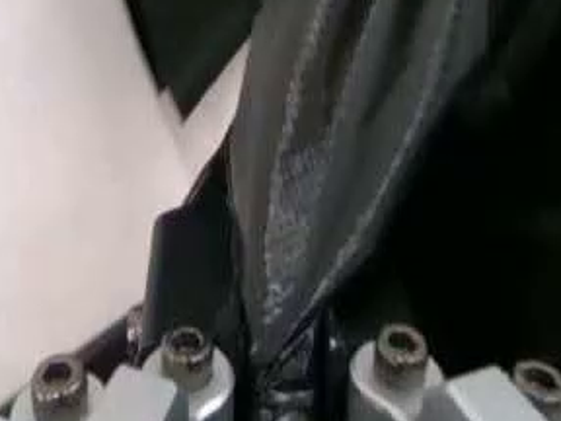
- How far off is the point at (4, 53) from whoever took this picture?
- 0.388 metres
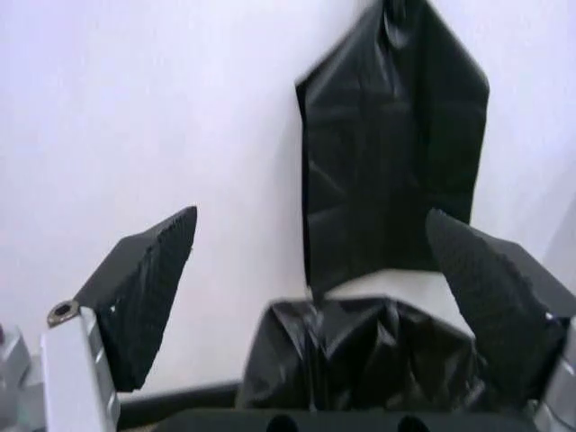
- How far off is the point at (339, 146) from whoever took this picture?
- 0.457 metres
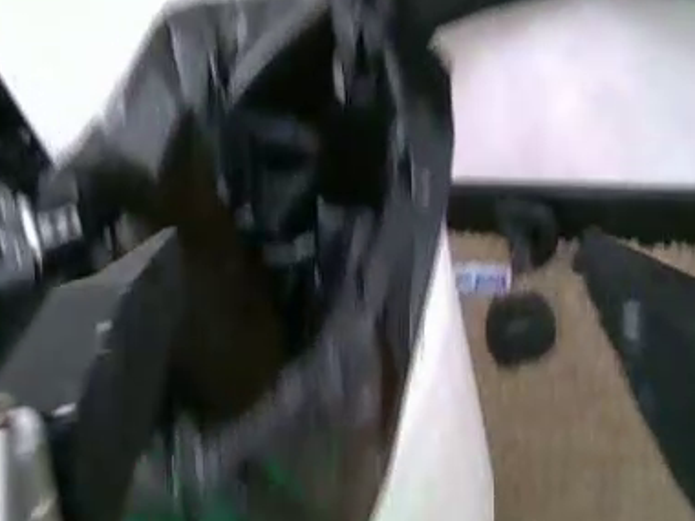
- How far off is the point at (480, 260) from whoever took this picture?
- 0.631 metres
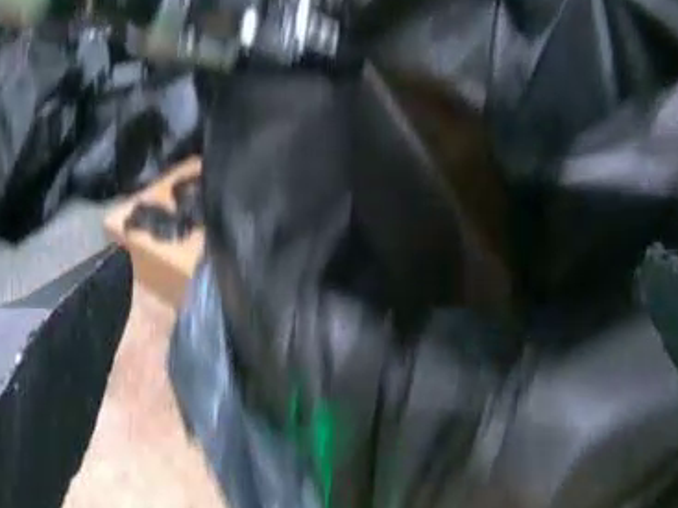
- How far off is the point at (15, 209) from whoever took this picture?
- 0.929 metres
